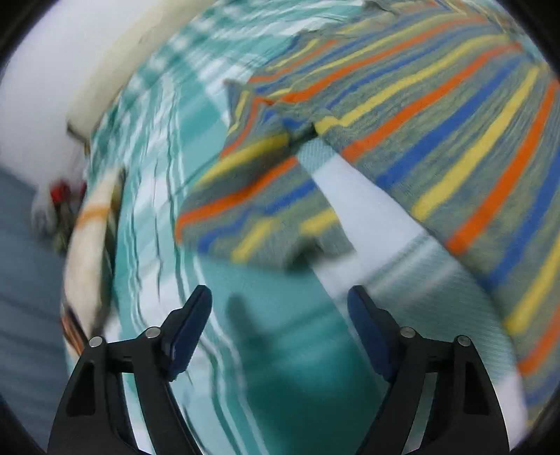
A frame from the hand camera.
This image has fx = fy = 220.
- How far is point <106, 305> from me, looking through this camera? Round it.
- Point <106, 305> sits 20 cm from the camera.
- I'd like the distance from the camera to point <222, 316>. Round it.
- The distance between the lens and point <222, 316> is 14 cm.
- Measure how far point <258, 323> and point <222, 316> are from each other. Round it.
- In the real scene, point <258, 323> and point <222, 316> are separated by 3 cm, point to point.
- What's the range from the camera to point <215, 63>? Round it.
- Point <215, 63> sits 44 cm from the camera.
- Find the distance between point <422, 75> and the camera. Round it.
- Point <422, 75> has a depth from the camera of 12 cm.
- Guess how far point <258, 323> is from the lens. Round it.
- Along the camera's viewing axis, point <258, 323> is 12 cm out.
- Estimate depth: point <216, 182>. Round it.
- Judging by eye, point <216, 182> is 16 cm from the camera.
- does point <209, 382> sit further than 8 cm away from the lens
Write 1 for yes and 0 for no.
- 1
